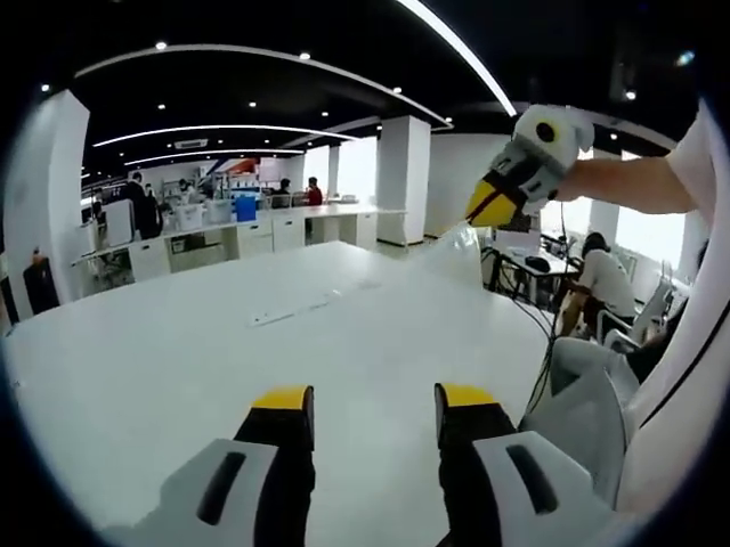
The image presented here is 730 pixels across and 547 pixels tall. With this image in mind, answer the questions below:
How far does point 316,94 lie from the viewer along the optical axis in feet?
10.412

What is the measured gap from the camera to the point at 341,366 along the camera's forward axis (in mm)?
443

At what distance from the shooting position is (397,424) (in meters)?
0.320

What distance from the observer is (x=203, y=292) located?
0.671m

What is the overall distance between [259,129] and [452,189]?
4.846m

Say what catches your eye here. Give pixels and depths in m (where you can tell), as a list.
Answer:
- white bench (228,353): 0.429 m
- clear plastic zip bag (459,253)

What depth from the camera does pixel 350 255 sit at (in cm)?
115.2

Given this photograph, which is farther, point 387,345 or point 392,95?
point 392,95

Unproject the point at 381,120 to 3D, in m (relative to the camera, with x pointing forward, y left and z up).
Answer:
(4.202, -0.199, 3.143)

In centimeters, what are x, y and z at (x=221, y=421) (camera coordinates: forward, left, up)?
(27.3, 23.6, -23.1)

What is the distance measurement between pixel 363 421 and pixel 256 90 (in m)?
4.372

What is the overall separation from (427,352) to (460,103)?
4379 mm

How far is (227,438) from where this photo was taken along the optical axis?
0.247 meters

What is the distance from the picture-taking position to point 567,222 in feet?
10.245

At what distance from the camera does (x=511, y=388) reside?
37.8 centimetres

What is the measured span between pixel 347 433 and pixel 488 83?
3314mm

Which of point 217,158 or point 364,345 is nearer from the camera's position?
point 364,345

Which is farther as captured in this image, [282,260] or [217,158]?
[217,158]
